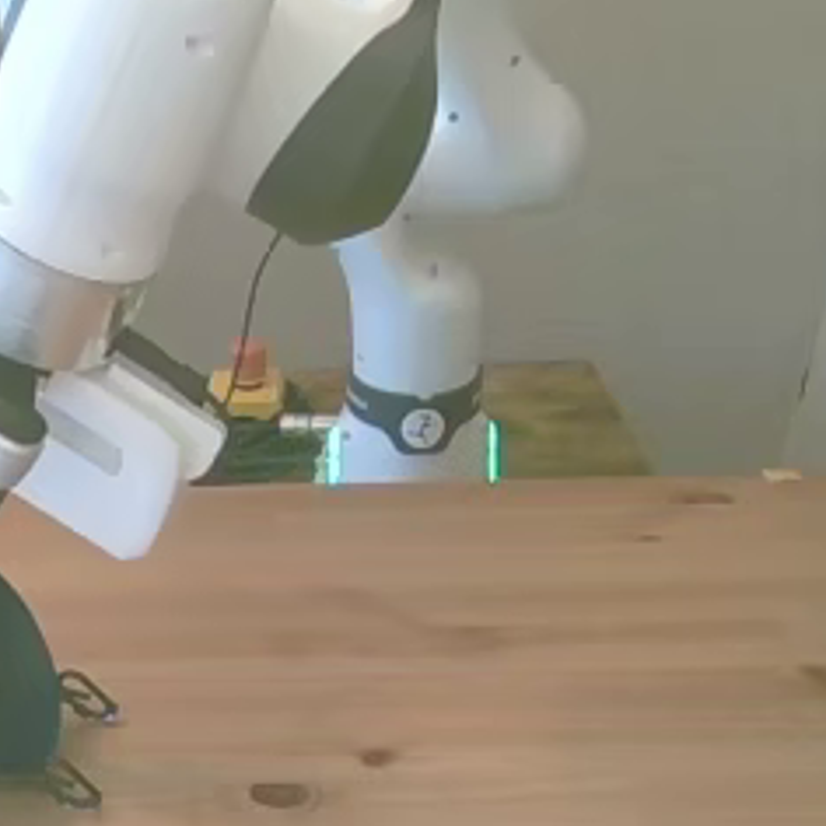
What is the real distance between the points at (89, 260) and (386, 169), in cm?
13.6
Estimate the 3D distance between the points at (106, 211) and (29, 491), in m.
0.147
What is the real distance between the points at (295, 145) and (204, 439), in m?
0.125
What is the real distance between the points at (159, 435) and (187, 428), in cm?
1.5
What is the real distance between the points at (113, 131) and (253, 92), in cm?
9.4
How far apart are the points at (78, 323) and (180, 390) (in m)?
0.054
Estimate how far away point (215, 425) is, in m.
0.578
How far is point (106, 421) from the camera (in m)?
0.577
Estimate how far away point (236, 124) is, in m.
0.559
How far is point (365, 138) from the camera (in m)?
0.556
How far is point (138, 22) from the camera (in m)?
0.460
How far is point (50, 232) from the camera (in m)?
0.513
